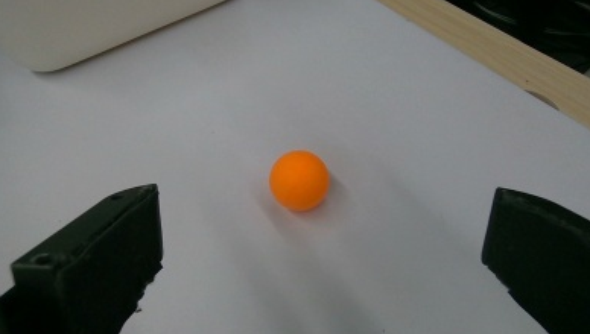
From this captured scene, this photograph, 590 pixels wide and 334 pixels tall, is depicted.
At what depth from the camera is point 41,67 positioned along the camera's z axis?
0.29 metres

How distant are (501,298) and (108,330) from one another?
0.712 feet

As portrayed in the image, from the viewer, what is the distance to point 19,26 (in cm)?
25.9

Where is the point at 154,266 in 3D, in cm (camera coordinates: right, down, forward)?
(-3.5, 2.5, 8.1)

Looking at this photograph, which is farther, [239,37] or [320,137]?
[239,37]

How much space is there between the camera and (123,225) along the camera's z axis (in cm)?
7.1

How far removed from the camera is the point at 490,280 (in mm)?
207

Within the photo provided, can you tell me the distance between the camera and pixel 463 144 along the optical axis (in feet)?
0.87

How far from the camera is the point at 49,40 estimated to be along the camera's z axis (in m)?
0.28

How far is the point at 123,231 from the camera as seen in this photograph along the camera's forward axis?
0.07 m

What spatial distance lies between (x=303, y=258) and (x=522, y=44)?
357mm

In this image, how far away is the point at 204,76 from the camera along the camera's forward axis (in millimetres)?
306

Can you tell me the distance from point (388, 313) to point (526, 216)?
0.483 ft

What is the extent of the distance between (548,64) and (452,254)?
0.899ft

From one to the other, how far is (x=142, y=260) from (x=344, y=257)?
0.16m

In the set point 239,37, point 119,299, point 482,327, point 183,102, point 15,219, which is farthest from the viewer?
point 239,37

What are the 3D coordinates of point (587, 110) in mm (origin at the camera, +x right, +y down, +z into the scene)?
(278, -54, 318)

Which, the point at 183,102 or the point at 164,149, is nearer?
the point at 164,149

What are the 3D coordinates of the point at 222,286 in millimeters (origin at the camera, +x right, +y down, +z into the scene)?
(-45, 74, 203)

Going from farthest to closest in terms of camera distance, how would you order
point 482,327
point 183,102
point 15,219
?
point 183,102 > point 15,219 > point 482,327

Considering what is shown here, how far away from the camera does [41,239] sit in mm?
218

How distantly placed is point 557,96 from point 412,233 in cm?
23.7

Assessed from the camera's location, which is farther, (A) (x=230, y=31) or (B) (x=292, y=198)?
(A) (x=230, y=31)
